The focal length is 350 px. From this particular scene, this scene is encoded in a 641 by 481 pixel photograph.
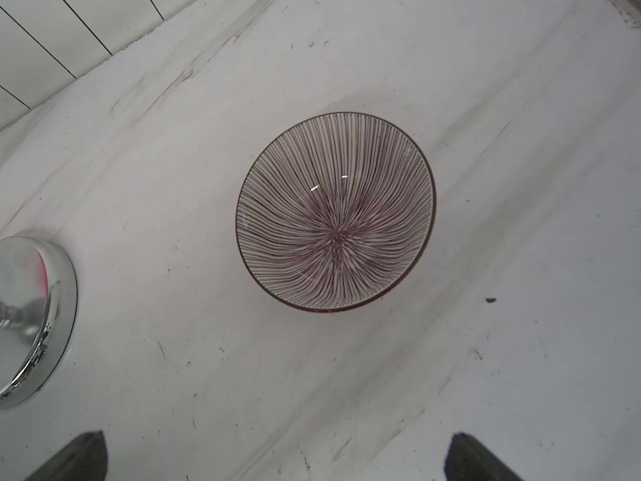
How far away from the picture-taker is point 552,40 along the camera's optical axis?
268 mm

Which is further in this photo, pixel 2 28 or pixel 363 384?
pixel 2 28

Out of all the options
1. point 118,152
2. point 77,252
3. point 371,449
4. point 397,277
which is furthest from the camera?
point 118,152

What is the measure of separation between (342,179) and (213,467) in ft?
0.657

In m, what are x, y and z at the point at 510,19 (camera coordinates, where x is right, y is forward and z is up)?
(0.136, 0.281, 0.150)

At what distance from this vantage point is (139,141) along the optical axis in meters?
0.337

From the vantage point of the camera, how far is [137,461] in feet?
0.767

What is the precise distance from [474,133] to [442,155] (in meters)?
0.024

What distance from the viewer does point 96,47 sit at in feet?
1.297

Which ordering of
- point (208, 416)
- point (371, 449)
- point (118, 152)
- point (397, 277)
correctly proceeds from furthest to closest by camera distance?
point (118, 152) > point (208, 416) > point (371, 449) > point (397, 277)

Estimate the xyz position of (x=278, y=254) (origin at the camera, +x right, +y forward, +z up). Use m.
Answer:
(-0.030, 0.232, -0.009)

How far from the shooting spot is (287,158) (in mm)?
232

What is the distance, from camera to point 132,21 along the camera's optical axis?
1.282 ft

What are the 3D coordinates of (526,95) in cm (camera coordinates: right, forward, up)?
(13.6, 25.9, 9.0)

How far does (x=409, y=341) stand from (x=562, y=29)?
227mm

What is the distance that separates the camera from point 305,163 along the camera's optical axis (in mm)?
240

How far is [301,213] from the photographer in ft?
0.818

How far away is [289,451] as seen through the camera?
216 mm

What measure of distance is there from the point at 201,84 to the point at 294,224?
0.191 metres

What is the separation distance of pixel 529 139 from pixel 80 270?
37.4 cm

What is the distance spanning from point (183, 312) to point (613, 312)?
0.270 metres

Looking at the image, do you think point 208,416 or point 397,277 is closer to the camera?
point 397,277

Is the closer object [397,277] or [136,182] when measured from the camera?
[397,277]
